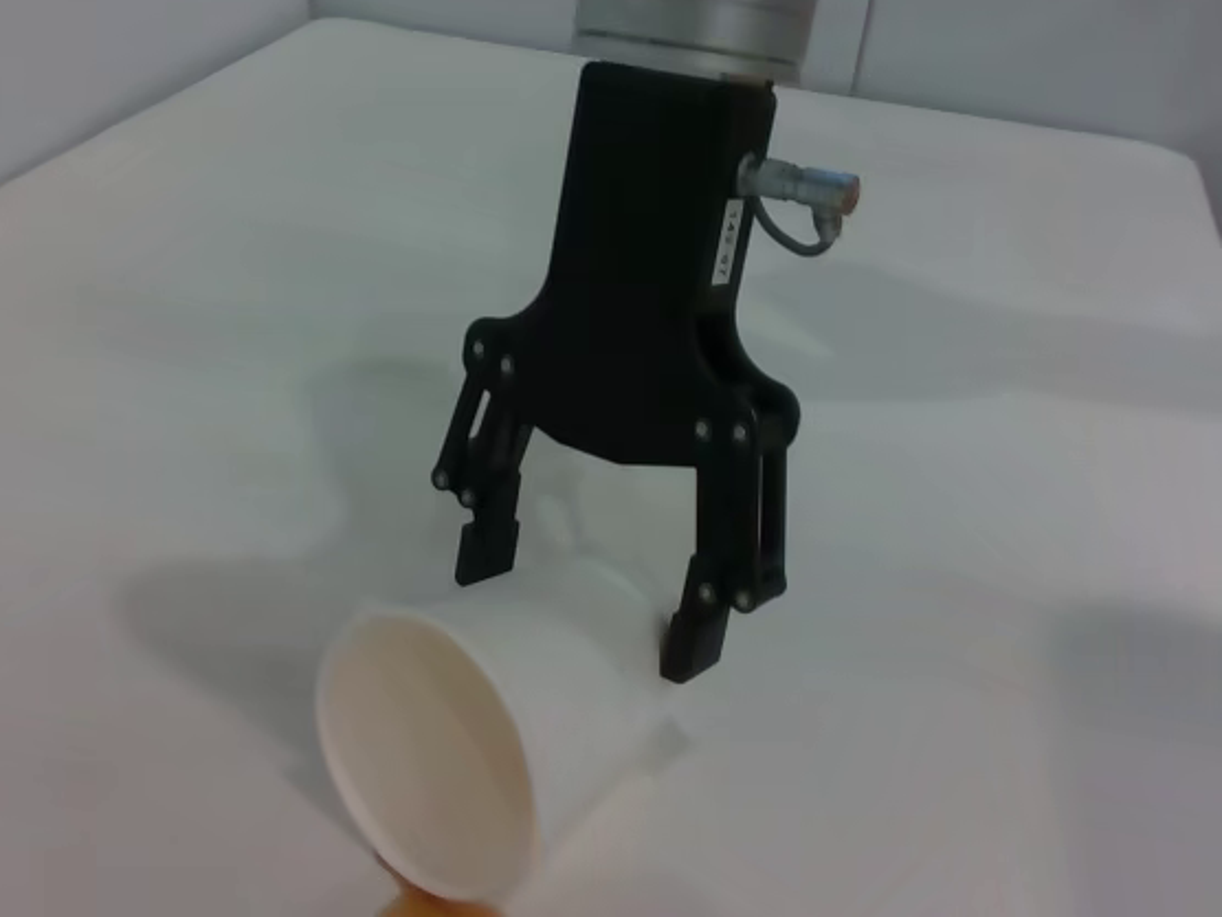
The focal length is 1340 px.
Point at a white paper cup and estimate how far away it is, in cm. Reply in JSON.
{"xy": [559, 687], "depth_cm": 30.0}
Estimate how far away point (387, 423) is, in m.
0.509
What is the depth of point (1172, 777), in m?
0.379
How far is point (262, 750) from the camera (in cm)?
36.3
